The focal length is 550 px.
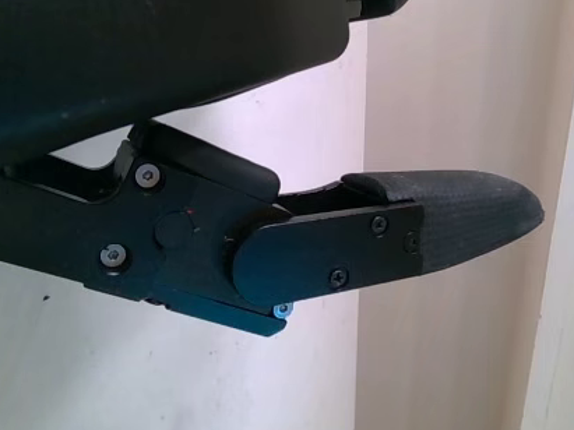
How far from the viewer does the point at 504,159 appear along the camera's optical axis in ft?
1.805

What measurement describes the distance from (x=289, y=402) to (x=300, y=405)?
3.0 cm

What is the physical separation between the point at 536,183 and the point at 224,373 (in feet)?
1.268

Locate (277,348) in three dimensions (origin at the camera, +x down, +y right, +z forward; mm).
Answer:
(91, -6, 385)

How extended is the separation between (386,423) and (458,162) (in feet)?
1.181

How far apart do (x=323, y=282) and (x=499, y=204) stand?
1.90 inches

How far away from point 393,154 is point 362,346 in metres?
0.251

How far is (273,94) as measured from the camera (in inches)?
13.26

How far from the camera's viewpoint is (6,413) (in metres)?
0.173

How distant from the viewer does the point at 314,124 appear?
415mm

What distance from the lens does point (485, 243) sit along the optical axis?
5.03 inches

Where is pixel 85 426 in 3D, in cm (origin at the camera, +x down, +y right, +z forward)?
(7.7, -7.3, 20.7)

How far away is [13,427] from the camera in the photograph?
0.176 m

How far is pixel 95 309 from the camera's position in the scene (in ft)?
0.673

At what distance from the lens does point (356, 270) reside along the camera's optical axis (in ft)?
0.367

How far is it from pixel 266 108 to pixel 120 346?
0.168 meters

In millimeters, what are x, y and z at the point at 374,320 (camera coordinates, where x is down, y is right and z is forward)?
(127, 107, 677)

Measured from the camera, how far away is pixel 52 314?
18.5 cm
